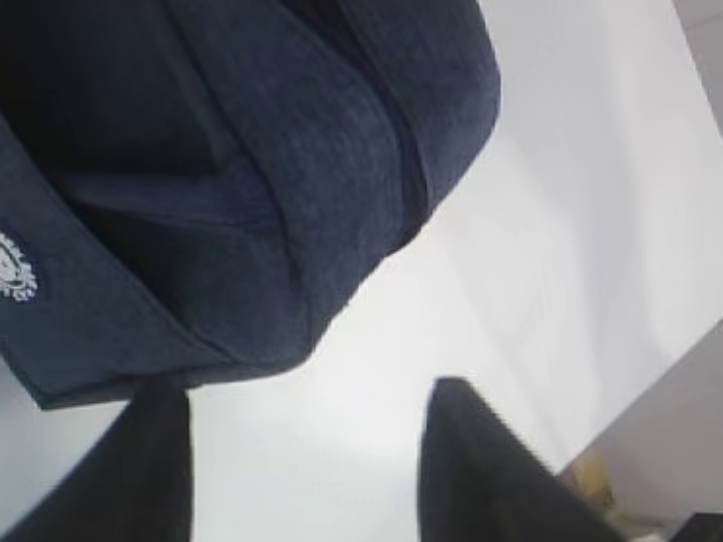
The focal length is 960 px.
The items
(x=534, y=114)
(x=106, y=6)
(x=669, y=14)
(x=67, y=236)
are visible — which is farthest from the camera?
(x=669, y=14)

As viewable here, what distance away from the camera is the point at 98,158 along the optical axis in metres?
0.26

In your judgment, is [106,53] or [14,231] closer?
[106,53]

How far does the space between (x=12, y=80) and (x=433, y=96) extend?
12.6cm

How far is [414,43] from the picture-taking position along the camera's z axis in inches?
11.66

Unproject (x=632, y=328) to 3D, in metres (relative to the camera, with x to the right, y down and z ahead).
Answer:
(0.178, 0.037, 0.656)

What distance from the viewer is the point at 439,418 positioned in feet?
0.35

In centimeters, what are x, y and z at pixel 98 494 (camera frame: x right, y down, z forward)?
(-2.4, 2.0, 8.9)

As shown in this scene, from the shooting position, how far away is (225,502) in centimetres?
43.9

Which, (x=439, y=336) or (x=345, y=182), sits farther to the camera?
(x=439, y=336)

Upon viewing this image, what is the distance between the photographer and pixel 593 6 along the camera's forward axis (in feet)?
2.20

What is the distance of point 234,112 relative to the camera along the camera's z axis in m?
0.22

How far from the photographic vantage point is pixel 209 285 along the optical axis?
0.26 metres

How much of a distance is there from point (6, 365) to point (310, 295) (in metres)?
0.19

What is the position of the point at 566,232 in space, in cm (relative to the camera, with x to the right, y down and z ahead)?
(13.0, -2.5, 62.2)

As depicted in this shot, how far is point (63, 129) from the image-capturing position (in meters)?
0.27

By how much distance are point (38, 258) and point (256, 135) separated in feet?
0.35

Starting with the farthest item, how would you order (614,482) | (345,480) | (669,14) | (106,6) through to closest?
(614,482) → (669,14) → (345,480) → (106,6)

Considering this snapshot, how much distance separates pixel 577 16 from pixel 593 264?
170 mm

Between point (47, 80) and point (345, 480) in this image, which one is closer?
point (47, 80)

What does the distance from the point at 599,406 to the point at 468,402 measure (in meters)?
0.54

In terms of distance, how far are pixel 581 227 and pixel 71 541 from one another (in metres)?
0.58

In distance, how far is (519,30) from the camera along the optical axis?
2.015 feet
